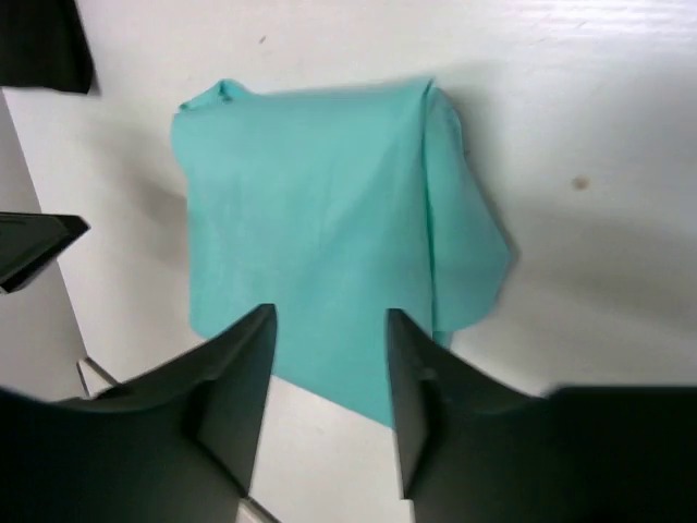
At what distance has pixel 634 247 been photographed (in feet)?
0.62

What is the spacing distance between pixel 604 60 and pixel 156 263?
1.466ft

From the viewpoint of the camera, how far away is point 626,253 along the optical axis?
0.631 ft

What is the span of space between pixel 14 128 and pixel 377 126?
62.2cm

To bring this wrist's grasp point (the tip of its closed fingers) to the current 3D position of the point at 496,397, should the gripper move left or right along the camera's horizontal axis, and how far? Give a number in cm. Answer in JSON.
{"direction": "right", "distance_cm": 3.1}

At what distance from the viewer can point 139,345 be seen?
0.60 metres

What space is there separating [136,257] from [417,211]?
1.316ft

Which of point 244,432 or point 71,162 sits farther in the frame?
point 71,162

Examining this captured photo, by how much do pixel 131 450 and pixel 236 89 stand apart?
287 mm

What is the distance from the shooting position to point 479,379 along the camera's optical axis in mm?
84

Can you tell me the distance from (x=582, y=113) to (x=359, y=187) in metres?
0.11

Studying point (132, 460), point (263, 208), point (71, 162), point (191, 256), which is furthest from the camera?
point (71, 162)

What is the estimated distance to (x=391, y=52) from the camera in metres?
0.22

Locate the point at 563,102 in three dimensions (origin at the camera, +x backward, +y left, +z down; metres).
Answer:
(-0.185, -0.094, -0.072)

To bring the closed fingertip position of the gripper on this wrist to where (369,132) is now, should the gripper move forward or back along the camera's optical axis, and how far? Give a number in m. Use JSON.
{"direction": "forward", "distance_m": 0.063}

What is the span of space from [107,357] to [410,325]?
748 millimetres

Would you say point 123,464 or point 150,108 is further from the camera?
point 150,108

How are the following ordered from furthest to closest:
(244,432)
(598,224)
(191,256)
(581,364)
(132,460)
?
(191,256) > (581,364) > (598,224) > (244,432) > (132,460)

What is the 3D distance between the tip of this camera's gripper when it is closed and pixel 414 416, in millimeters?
65

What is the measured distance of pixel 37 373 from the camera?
76.9 centimetres

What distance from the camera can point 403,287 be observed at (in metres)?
0.24

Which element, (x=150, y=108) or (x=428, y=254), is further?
(x=150, y=108)

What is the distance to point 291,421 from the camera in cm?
42.2

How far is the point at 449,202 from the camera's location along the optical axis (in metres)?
0.21

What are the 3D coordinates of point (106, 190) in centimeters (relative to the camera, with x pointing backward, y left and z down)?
(-48.2, 27.7, -8.9)

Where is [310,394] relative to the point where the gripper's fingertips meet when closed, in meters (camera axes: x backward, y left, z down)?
(-0.235, 0.028, 0.098)

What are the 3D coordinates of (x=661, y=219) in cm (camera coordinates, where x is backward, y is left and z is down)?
(-17.9, -13.3, -2.1)
